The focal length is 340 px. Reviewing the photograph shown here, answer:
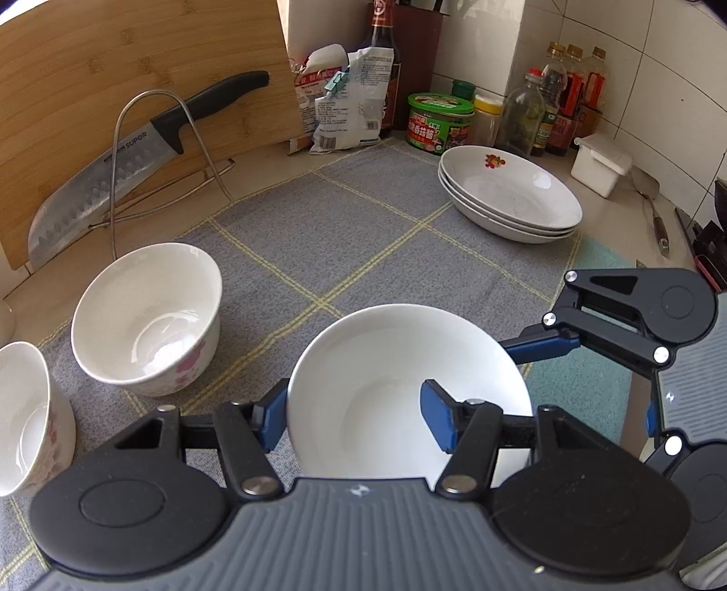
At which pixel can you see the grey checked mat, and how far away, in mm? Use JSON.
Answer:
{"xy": [363, 227], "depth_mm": 331}

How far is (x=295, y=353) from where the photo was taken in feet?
0.751

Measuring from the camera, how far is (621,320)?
12.9 cm

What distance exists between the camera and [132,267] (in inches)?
8.07

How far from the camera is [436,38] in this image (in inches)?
16.79

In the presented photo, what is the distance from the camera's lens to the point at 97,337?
0.176 m

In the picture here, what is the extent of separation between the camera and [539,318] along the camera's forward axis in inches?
10.67

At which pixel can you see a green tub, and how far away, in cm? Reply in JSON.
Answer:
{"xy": [438, 122], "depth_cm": 43.4}

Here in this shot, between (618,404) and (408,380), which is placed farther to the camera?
(618,404)

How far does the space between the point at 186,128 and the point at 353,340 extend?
10.42 inches

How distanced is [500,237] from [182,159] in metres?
0.340

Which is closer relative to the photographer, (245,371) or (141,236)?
(245,371)

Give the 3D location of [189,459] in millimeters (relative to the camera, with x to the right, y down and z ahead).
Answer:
(-102, 93, 170)

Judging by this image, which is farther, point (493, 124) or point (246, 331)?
point (493, 124)

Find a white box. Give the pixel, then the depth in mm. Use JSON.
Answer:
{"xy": [599, 164], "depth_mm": 453}

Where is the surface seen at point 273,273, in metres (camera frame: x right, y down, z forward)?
(-0.072, -0.027, 0.277)

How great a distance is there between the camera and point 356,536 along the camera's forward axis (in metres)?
0.043

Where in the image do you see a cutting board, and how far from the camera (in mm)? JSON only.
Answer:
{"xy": [136, 82], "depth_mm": 211}

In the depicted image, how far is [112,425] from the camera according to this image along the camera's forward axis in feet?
0.569

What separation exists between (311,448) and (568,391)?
205 mm

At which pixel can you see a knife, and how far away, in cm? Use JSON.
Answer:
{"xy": [136, 150], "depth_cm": 23.5}

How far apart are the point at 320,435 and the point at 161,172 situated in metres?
0.280

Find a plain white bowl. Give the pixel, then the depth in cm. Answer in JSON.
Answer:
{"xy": [386, 387], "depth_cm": 17.3}
